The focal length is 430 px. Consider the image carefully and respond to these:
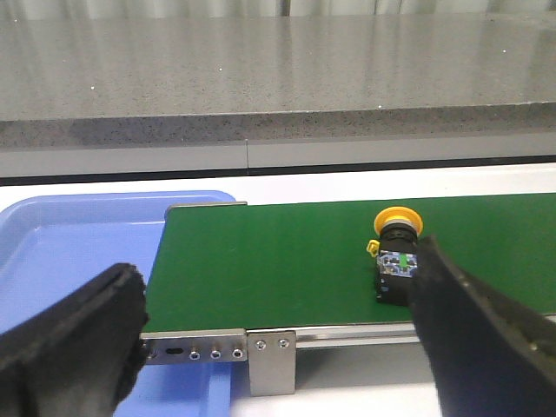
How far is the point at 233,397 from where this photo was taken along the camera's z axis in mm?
323

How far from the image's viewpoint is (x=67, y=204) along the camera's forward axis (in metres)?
0.475

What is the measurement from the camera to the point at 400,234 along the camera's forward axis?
0.329 m

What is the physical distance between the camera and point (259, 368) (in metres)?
0.307

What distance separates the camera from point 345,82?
2.038ft

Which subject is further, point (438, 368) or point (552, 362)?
point (438, 368)

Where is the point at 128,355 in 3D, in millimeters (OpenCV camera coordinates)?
(-36, 40, 104)

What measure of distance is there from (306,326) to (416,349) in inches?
4.86

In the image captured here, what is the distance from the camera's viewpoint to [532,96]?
0.595 m

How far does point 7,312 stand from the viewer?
380mm

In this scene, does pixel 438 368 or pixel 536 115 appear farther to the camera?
pixel 536 115

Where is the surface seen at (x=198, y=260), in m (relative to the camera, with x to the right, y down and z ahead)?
(-0.065, 0.056, 0.346)

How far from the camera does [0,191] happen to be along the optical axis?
54.4 centimetres

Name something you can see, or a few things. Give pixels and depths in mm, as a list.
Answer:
- blue tray (61, 252): 448 mm

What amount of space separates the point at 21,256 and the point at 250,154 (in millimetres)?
282

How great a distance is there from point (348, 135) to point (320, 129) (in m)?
0.040

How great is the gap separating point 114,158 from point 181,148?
0.087m
